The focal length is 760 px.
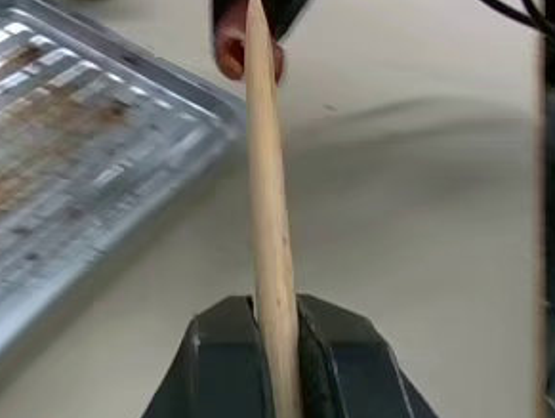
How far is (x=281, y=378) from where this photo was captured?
0.258ft

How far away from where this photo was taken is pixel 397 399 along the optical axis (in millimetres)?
70

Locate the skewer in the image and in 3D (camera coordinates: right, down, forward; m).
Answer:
(266, 176), at (-0.002, -0.004, 0.107)

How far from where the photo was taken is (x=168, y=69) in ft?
1.124

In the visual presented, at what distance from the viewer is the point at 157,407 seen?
0.071 m

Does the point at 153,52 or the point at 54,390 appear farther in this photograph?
the point at 153,52

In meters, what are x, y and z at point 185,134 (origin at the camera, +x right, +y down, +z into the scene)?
(-0.040, -0.031, 0.322)

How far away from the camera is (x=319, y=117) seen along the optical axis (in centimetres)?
39.2

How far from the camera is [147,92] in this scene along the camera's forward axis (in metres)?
0.336

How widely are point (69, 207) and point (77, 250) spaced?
0.079 ft

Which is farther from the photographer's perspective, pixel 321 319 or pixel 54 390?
pixel 54 390

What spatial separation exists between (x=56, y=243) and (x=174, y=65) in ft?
0.431

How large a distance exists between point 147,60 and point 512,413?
21.4 centimetres

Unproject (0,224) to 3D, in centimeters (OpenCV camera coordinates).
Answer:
(-9.3, 0.5, 24.4)

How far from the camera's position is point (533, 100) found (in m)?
0.491

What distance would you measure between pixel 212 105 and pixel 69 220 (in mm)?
105

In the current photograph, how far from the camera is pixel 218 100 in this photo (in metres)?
0.337

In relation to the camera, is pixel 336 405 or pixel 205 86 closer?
pixel 336 405
